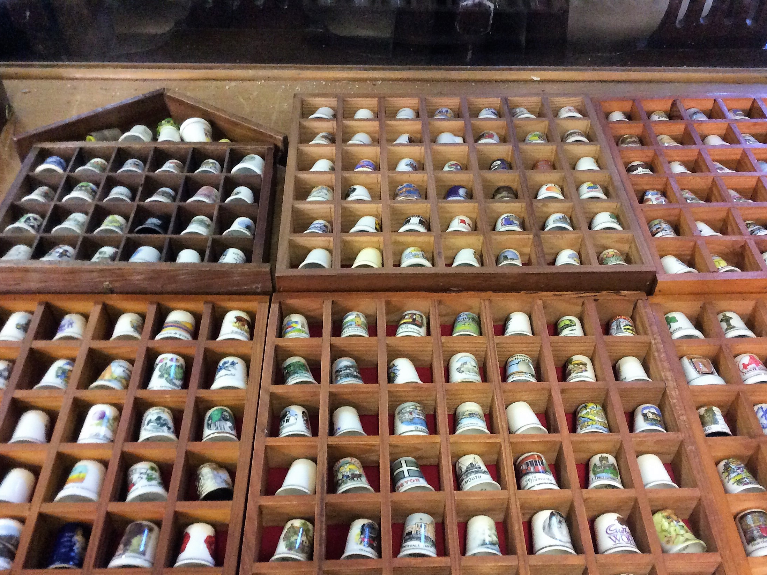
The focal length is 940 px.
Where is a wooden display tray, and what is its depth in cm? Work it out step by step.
Position in the image: (463, 507)
Edges: (257, 460), (716, 510)
Span in the image = √((716 - 257)² + (510 - 460)²) = 462 px
Physical span ≈ 27.4 cm
Distance from the camera = focal length · physical span / span in the image = 940 · 27.4 / 462 = 55.7 cm
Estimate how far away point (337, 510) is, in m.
0.546
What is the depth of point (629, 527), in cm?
56.0
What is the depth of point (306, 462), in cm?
56.6
